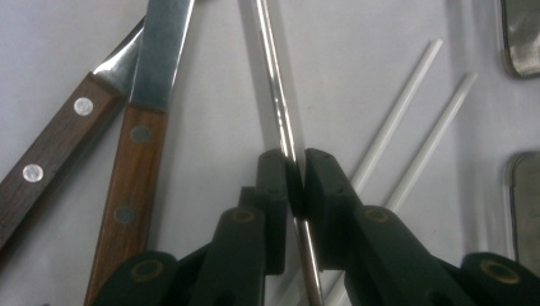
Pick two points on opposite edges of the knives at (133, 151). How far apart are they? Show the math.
Actual size ≈ 1.4 cm
Opposite edges: (118, 148), (161, 158)
Apparent size = √((161 − 118)² + (158 − 148)²) = 44 px
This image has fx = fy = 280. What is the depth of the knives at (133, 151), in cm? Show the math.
Depth = focal length × actual size / apparent size = 280 × 1.4 / 44 = 8.9 cm
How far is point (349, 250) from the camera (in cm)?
7.0
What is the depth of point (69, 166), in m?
0.09
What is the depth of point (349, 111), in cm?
11.4
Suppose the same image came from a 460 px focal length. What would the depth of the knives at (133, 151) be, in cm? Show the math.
Depth = focal length × actual size / apparent size = 460 × 1.4 / 44 = 14.6 cm
